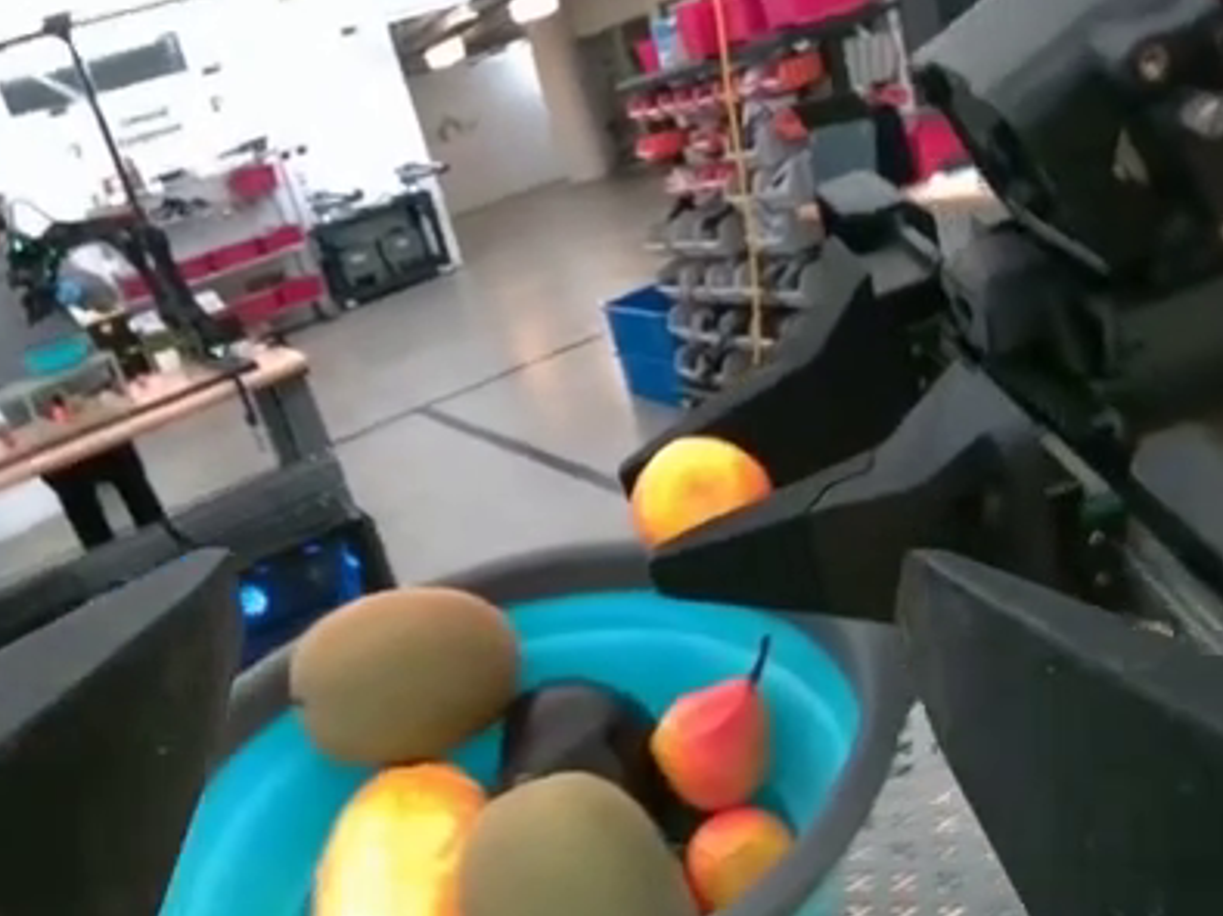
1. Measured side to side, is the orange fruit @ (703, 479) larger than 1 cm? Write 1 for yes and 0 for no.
1
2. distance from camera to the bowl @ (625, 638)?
32.5 cm
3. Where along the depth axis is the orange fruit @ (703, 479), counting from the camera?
22.0 cm
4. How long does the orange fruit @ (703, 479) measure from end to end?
2.9 cm
